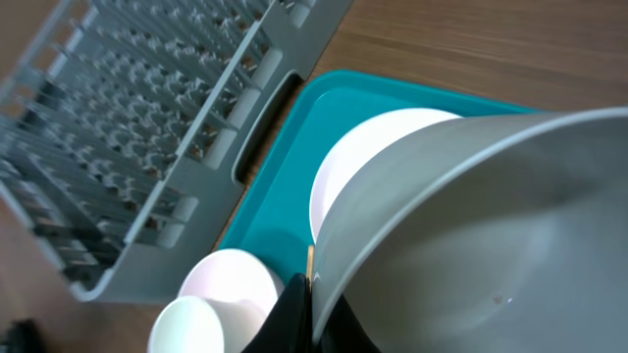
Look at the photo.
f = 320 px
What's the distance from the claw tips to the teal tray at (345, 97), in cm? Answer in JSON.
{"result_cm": 31.1}
